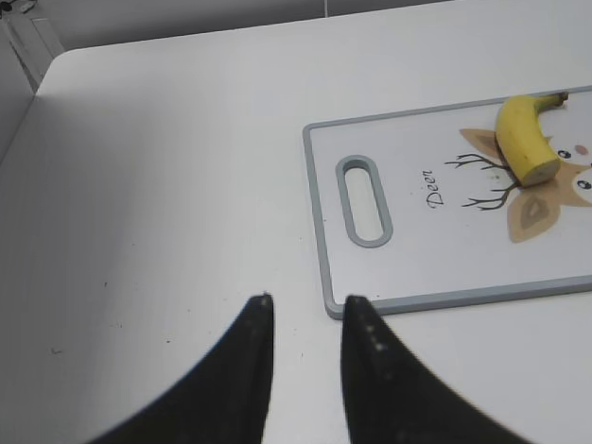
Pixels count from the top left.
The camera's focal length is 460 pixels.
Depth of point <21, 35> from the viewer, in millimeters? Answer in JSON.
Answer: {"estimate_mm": 620}
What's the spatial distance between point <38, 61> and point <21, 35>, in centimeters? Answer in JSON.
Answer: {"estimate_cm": 3.9}
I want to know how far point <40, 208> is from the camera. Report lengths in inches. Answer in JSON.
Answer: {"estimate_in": 17.8}
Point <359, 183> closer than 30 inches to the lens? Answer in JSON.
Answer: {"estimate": true}
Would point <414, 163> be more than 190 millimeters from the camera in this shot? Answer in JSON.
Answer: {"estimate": true}
